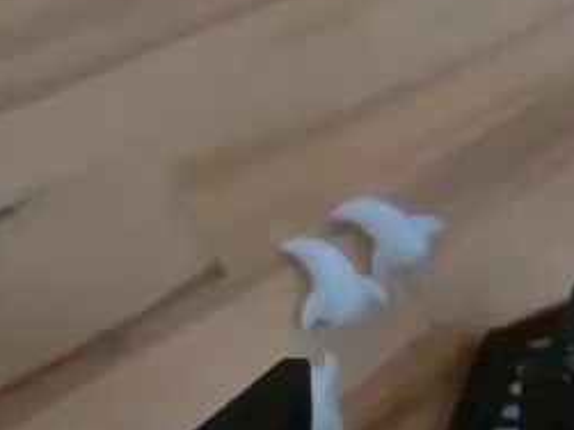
(1) Which is the more faraway one, the spot at column 42, row 323 or the spot at column 312, row 293?
a) the spot at column 42, row 323 b) the spot at column 312, row 293
Solution: b
(2) In this picture, how far from the camera is the spot at column 337, row 145?
a) 0.436 meters b) 0.235 meters
Solution: b
(3) Find the depth of the spot at column 437, row 376.
a) 0.239 meters b) 0.112 meters
Solution: a
(4) Give me the depth of the spot at column 360, row 328.
a) 0.340 meters b) 0.229 meters c) 0.504 meters
Solution: b
